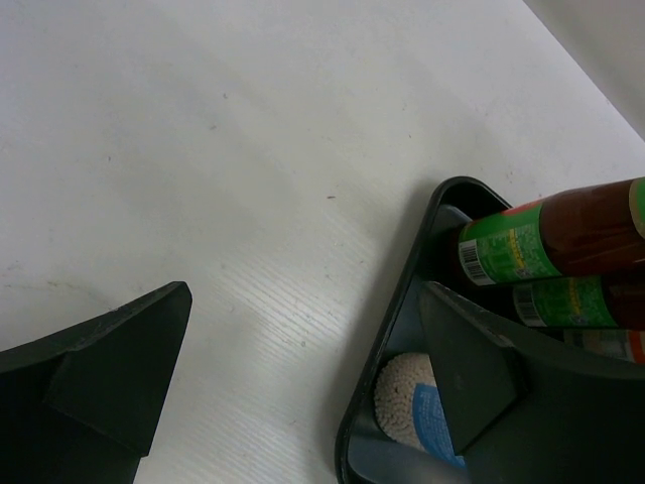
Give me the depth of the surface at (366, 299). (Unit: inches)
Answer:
10.5 inches.
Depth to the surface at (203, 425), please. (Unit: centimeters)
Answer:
20.8 centimeters.
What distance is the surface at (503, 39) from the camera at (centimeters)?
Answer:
39.2 centimeters.
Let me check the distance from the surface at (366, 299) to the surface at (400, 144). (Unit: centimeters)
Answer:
12.6 centimeters.
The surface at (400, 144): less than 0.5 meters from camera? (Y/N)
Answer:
Y.
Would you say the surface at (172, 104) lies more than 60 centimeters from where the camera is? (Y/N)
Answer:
N.
